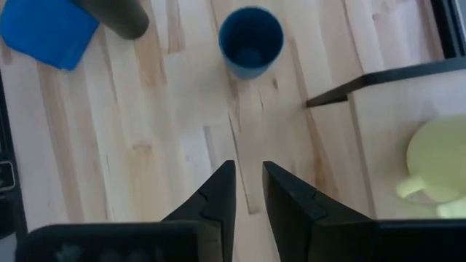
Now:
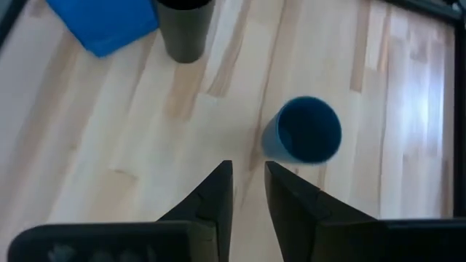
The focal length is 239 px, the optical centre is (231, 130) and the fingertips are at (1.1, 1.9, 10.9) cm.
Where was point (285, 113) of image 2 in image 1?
[229, 33]
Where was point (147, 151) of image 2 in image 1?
[148, 122]
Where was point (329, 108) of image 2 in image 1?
[258, 9]
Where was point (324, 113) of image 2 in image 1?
[257, 14]
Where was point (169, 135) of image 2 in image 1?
[157, 102]
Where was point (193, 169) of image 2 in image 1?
[189, 120]
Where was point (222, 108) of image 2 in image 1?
[188, 58]
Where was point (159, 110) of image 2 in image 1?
[140, 86]
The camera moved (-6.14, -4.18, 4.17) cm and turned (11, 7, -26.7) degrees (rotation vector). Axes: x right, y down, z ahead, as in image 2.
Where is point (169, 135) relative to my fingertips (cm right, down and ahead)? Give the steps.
In image 1: (157, 102)
Lens distortion: small
Without the rotation = (157, 102) rotated by (-11, -7, 26.7) degrees = (137, 108)
Shift in x = 137 - 169 = -32 px
Pixels from centre = 137 - 231 = -94 px
Depth = (focal length * move right - pixels from centre * move ahead) / shift = (239 * (-6.14) - (-94) * 4.17) / (-32) = (-1467.46 - (-391.98)) / (-32) = -1075.48 / (-32) = 33.6 cm
Right of the camera = (x - centre x) * depth / focal length = (169 - 231) * 33.6 / 239 = -8.7 cm
Down from the camera = (y - centre y) * depth / focal length = (135 - 130) * 33.6 / 239 = 0.7 cm
From the fingertips = (right, down, depth) - fingertips = (-8.7, 0.7, 33.6) - (1.1, 1.9, 10.9) = (-9.8, -1.2, 22.7) cm
If I closed now, would that point be between the fingertips? no
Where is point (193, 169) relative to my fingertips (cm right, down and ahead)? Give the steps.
In image 1: (189, 120)
Lens distortion: small
Without the rotation = (189, 120) rotated by (-11, -7, 26.7) degrees = (158, 140)
Shift in x = 158 - 193 = -35 px
Pixels from centre = 158 - 231 = -73 px
Depth = (focal length * move right - pixels from centre * move ahead) / shift = (239 * (-6.14) - (-73) * 4.17) / (-35) = (-1467.46 - (-304.41)) / (-35) = -1163.05 / (-35) = 33.2 cm
Right of the camera = (x - centre x) * depth / focal length = (193 - 231) * 33.2 / 239 = -5.3 cm
Down from the camera = (y - centre y) * depth / focal length = (169 - 130) * 33.2 / 239 = 5.4 cm
From the fingertips = (right, down, depth) - fingertips = (-5.3, 5.4, 33.2) - (1.1, 1.9, 10.9) = (-6.4, 3.5, 22.3) cm
If I closed now, would that point be between the fingertips? no
